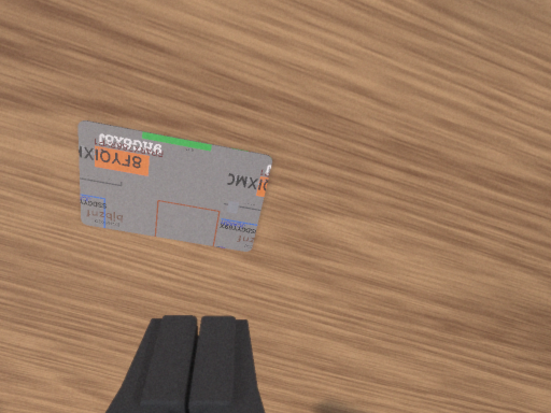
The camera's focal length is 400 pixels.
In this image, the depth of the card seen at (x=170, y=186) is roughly 185 mm.
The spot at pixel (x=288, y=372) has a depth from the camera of 253 mm.
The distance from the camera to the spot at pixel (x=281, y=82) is 165 mm.
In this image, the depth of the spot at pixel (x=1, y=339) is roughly 232 mm.
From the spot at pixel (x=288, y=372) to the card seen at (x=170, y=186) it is 146 mm.
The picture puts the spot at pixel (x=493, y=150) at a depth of 183 mm.
